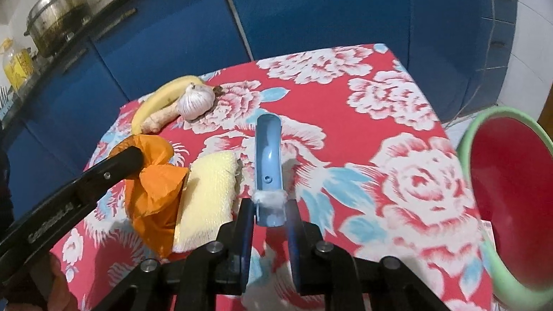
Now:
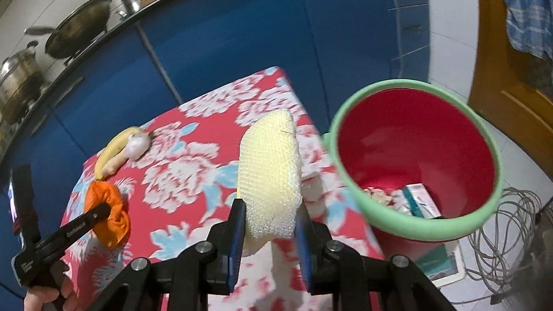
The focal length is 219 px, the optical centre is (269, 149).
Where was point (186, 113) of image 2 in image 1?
[269, 72]
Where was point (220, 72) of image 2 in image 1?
[304, 33]
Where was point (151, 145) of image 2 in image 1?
[216, 104]
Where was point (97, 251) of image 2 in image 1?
[120, 236]
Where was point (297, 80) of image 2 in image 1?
hidden
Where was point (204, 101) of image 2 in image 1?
[294, 62]
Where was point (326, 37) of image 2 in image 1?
[422, 27]
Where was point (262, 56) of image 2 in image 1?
[354, 27]
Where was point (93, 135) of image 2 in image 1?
[137, 77]
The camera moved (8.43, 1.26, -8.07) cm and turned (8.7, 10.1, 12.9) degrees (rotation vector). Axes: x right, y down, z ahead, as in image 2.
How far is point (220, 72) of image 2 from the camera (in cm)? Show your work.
In image 1: (304, 33)
Lens distortion: too large to triangulate
Depth by eye ≈ 59.6 cm
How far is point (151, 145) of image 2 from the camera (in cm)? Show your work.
In image 1: (216, 104)
Lens distortion: too large to triangulate
Depth by eye ≈ 36.5 cm
